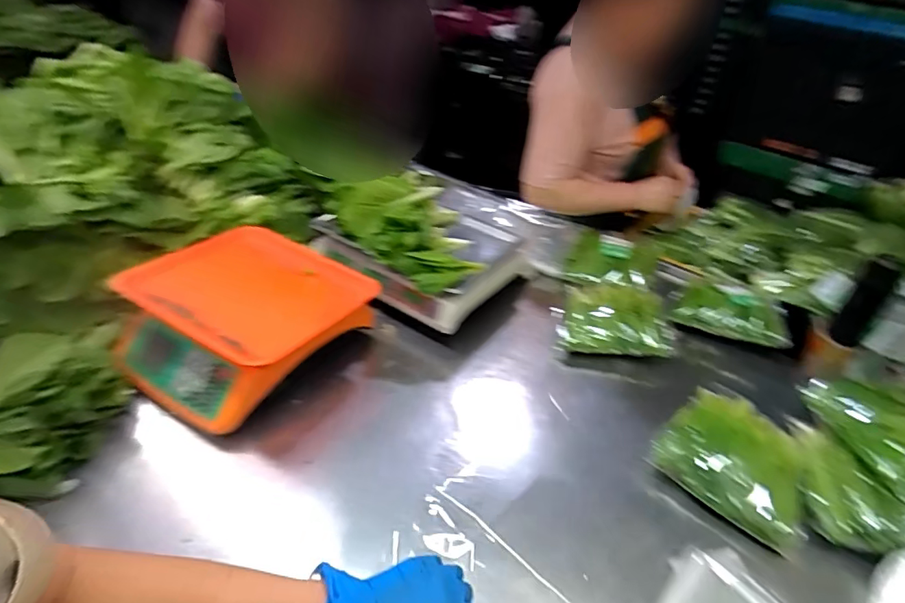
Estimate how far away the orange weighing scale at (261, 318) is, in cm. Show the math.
Edge pixels: (134, 384), (312, 249)
Actual size ≈ 34.7 cm
Size in the image = sqrt((312 - 134)^2 + (384 - 249)^2) = 223 px
Focal length ≈ 480 px
Depth = focal length * actual size / size in the image = 480 * 34.7 / 223 = 74.7 cm
